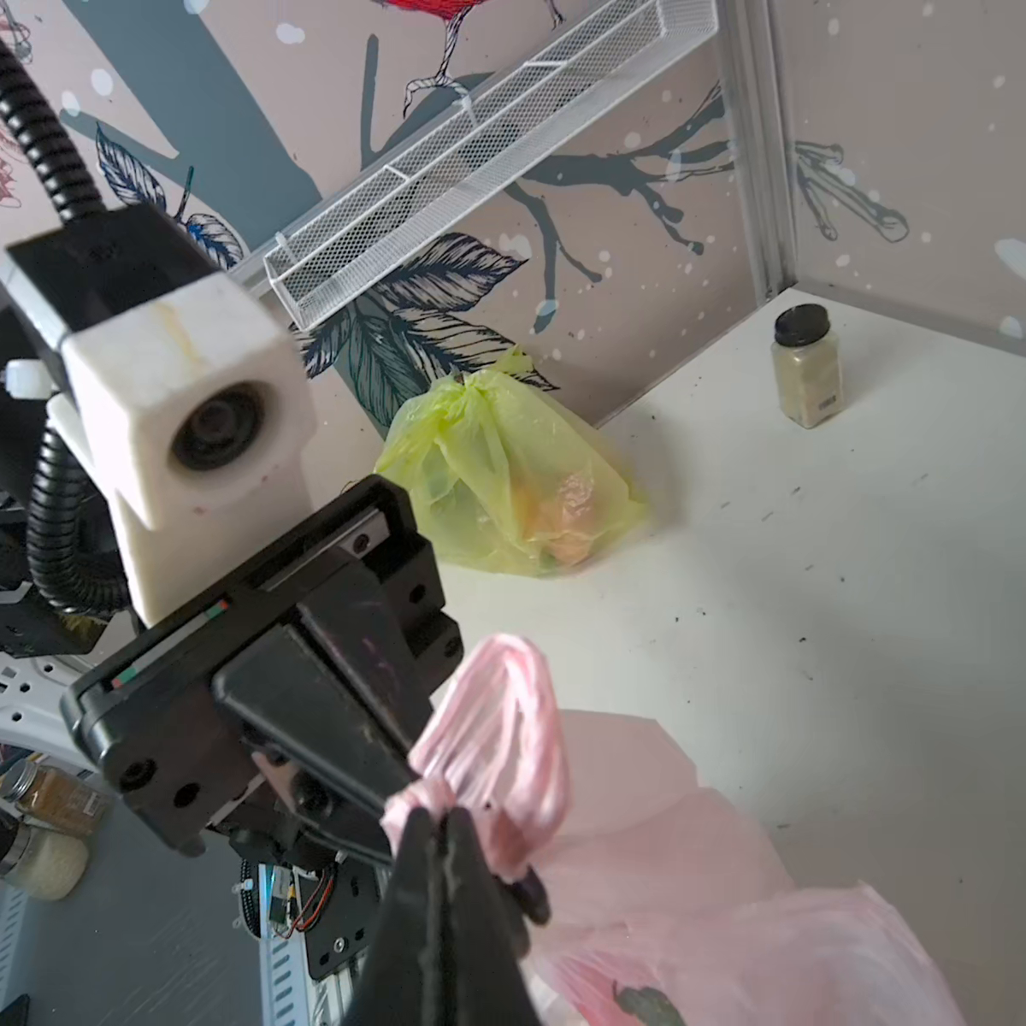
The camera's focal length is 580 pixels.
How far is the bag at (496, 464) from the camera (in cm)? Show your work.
Real span ≈ 22.0 cm
Endpoints: (437, 381), (568, 566)
Apparent span = sqrt((568 - 437)^2 + (566 - 381)^2) = 227 px
Depth = focal length * real span / apparent span = 580 * 22.0 / 227 = 56.2 cm
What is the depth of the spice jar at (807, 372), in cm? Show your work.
Real span ≈ 11.1 cm
Endpoints: (799, 305), (814, 426)
Apparent span = sqrt((814 - 799)^2 + (426 - 305)^2) = 122 px
Depth = focal length * real span / apparent span = 580 * 11.1 / 122 = 52.8 cm
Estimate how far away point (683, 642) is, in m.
0.499
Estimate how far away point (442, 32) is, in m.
0.539
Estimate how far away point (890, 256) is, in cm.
62.8
